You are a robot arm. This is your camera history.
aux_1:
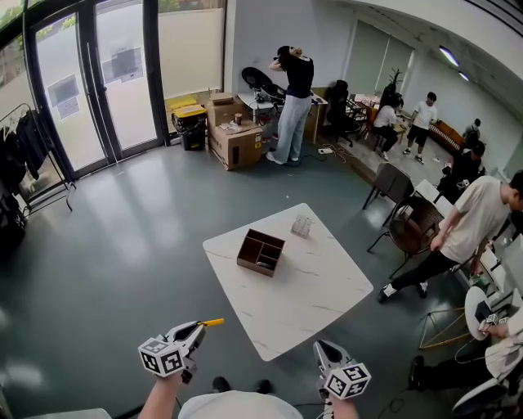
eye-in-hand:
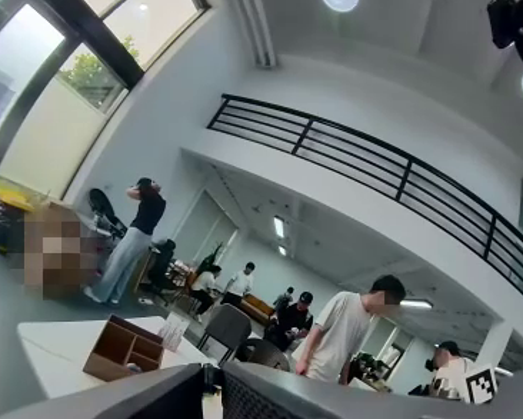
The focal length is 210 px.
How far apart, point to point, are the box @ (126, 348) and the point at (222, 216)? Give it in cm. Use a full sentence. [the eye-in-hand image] Measured in 3D, the distance from the box @ (126, 348) to the point at (222, 216) is 517cm.
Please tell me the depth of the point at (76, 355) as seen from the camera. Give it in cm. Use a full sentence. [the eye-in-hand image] From the look of it, the point at (76, 355) is 35cm from the camera.
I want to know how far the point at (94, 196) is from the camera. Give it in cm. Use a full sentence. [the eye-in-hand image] The distance between the camera and the point at (94, 196) comes out to 215cm.
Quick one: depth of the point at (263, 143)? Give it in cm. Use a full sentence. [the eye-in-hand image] The camera is separated from the point at (263, 143) by 340cm.
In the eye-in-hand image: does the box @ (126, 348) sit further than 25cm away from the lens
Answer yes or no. Yes.
